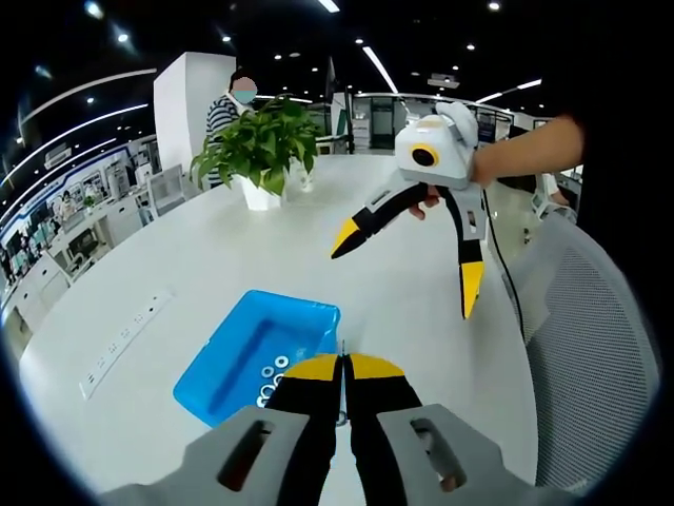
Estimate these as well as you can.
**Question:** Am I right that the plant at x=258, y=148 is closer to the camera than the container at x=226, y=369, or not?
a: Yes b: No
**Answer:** b

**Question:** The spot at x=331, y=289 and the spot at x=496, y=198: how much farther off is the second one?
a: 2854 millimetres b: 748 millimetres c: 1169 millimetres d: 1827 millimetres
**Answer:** a

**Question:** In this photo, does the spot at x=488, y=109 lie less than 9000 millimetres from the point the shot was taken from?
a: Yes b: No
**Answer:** a

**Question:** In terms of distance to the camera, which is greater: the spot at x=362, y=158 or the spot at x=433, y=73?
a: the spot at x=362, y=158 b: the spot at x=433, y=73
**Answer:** b

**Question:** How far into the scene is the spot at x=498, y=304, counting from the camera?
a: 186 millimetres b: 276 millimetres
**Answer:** b

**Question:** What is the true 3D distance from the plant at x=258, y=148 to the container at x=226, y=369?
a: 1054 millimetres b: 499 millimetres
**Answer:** b

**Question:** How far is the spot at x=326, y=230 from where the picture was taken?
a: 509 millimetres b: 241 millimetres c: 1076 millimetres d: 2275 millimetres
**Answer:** a

